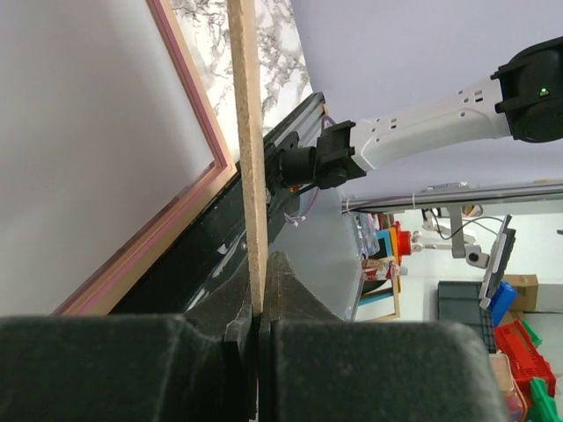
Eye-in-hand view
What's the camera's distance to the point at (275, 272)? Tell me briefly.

Seen from the camera, the point at (275, 272) lies at a depth of 110 mm.

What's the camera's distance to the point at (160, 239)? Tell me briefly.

Seen from the camera, the point at (160, 239) lies at a depth of 347 mm.

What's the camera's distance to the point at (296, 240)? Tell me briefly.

Seen from the camera, the point at (296, 240) lies at a depth of 644 mm.

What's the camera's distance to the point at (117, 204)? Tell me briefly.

Seen from the camera, the point at (117, 204) lies at a depth of 306 mm.

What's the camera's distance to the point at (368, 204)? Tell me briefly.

Seen from the camera, the point at (368, 204) lies at a depth of 900 mm.

